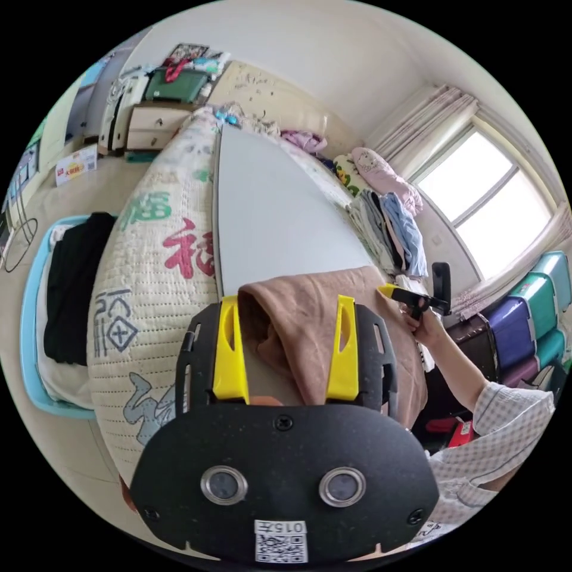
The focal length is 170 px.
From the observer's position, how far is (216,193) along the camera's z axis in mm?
295

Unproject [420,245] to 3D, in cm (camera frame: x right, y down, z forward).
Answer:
(62.6, -22.0, 62.6)

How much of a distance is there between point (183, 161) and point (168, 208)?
0.893 feet

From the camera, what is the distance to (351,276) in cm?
27.8

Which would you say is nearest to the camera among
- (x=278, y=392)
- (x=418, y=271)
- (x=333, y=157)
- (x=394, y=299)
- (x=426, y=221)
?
(x=278, y=392)

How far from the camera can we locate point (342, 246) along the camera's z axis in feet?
1.604

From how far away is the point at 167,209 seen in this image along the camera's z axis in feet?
0.739

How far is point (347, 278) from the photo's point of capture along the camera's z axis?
26.9cm

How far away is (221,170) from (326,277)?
39.7cm

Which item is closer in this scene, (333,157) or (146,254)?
(146,254)

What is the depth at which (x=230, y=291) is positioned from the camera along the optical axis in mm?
205

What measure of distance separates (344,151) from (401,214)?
199.0 cm

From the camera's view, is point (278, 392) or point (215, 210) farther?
point (215, 210)

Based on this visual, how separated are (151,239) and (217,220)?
0.379 ft

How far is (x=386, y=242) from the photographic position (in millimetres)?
668

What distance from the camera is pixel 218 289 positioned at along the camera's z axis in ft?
0.671

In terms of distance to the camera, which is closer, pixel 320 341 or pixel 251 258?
pixel 320 341

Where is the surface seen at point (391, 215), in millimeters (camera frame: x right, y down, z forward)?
(491, -359, 655)

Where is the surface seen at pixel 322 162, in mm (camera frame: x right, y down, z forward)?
(401, -1540, 1613)

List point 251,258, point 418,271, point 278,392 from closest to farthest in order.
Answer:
point 278,392 → point 251,258 → point 418,271

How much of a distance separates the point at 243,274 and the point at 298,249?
0.497ft

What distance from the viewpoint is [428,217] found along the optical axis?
1394mm

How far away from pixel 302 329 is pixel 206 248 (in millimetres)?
184
